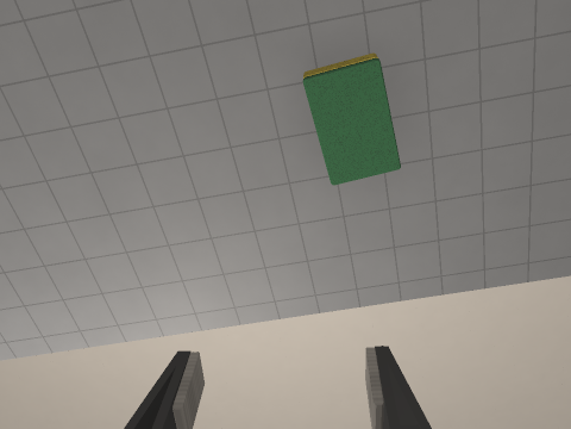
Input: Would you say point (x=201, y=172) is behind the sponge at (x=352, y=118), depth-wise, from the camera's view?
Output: yes
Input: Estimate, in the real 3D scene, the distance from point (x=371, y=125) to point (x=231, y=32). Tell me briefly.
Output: Around 13.2 centimetres, point to point.
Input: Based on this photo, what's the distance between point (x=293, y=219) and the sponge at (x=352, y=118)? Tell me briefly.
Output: They're about 12.1 centimetres apart.
